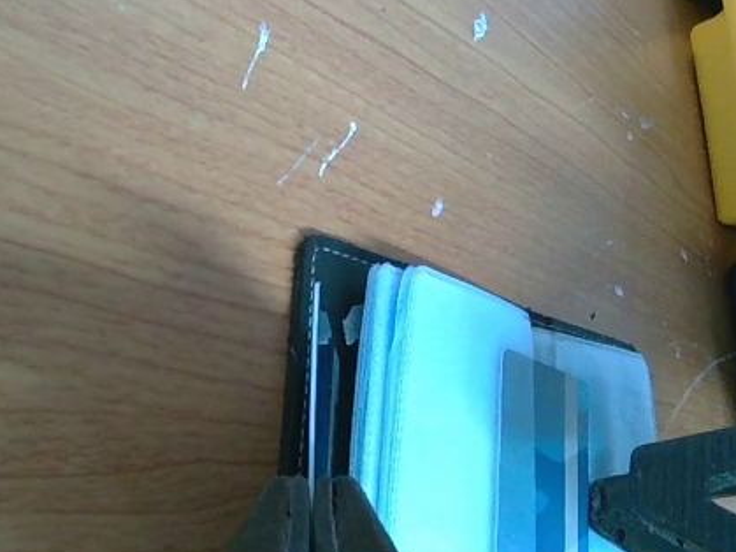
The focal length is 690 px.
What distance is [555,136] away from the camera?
248 millimetres

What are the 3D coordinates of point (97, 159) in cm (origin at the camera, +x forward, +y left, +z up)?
(12.2, 5.0, 2.2)

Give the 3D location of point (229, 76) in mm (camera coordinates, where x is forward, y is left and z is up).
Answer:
(148, 30, 44)

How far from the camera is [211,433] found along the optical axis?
0.13 m

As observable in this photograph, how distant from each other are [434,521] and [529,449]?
0.04 m

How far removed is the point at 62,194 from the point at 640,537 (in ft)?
0.57

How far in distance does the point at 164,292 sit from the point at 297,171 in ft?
0.15

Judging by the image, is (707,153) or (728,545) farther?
(707,153)

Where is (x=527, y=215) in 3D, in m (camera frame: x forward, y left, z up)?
(0.226, -0.051, 0.019)

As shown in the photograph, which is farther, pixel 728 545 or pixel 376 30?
pixel 376 30

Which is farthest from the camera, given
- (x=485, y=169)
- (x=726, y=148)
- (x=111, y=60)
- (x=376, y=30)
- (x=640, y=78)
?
(x=726, y=148)

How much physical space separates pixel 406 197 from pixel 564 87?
0.11 metres

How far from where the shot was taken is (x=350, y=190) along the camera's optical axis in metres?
0.17

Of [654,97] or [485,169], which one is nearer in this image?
[485,169]

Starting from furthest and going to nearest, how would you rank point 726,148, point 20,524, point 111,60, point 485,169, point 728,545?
point 726,148
point 485,169
point 728,545
point 111,60
point 20,524

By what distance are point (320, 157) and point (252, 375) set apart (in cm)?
5.5

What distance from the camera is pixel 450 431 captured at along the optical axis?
0.523 feet

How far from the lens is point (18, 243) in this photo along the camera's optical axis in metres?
0.11

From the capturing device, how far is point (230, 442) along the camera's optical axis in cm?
13.4

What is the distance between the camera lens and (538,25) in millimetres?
251

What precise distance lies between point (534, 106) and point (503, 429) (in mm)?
118

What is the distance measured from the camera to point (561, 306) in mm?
232

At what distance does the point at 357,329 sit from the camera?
0.16 metres
